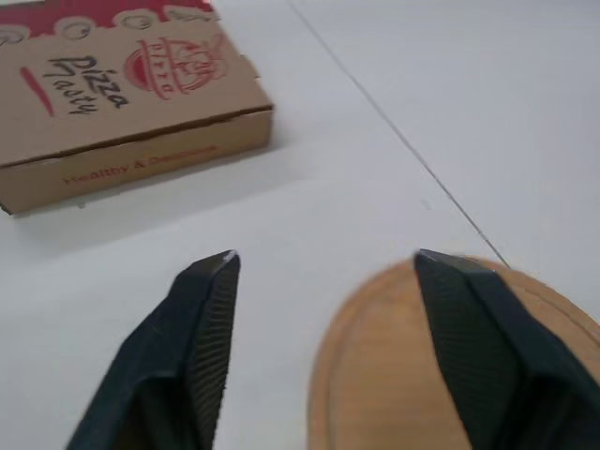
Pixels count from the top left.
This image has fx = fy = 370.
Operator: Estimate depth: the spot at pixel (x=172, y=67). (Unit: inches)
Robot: about 10.8 inches
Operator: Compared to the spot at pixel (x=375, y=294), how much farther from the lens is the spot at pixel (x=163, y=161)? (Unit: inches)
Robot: about 1.5 inches
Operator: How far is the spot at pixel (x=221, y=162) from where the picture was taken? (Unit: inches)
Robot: about 10.8 inches
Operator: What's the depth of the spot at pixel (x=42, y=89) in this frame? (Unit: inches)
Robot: about 9.7 inches
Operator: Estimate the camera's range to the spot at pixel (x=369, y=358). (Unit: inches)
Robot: about 7.8 inches
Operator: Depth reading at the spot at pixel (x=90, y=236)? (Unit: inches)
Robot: about 9.1 inches
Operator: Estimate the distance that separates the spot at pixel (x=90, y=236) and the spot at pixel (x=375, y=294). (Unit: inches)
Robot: about 7.2 inches
